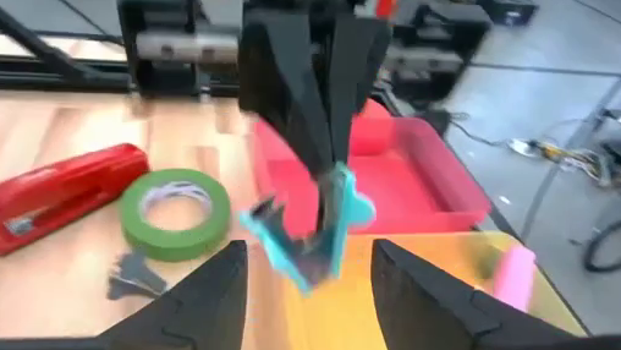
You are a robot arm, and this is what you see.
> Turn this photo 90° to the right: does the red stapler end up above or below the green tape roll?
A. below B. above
B.
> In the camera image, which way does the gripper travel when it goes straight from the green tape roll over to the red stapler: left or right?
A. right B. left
B.
